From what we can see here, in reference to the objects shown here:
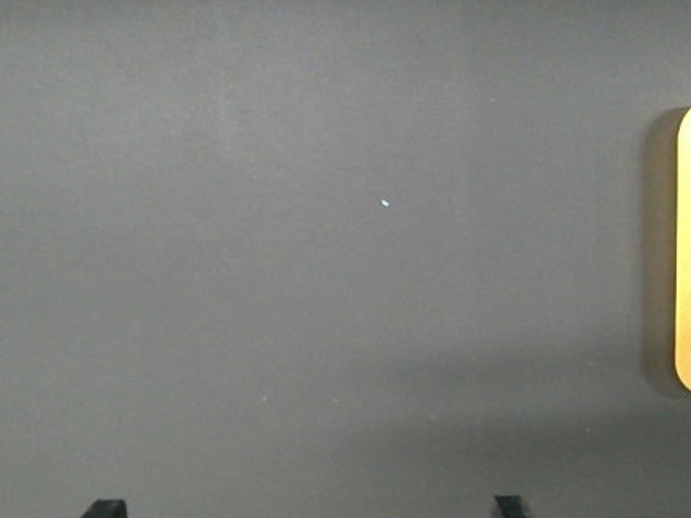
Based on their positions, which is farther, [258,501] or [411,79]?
[258,501]

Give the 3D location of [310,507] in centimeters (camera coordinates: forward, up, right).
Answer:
(59.5, -24.5, -3.5)

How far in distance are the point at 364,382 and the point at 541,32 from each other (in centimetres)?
34.8

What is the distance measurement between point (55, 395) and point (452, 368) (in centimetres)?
38.3

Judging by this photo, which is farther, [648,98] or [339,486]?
[339,486]

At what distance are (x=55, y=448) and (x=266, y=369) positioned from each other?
0.743 feet

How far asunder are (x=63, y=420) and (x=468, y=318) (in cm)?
40.3

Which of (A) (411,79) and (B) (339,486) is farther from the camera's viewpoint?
(B) (339,486)

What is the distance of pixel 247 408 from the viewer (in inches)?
23.15

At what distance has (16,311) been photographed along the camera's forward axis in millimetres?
587

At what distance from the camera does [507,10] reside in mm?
549

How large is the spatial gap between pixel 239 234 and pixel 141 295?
0.110 metres

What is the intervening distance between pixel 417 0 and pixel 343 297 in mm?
267

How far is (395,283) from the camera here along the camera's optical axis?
57.3cm

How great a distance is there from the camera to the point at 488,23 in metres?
0.550

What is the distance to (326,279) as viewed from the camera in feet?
1.885

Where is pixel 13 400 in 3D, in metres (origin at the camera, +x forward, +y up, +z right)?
(0.595, -0.137, -0.323)

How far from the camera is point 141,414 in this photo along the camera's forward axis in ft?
1.942

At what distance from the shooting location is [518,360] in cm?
57.5

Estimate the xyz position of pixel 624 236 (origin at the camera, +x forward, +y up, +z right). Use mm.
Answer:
(562, 20, 253)

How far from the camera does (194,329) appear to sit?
0.583 meters
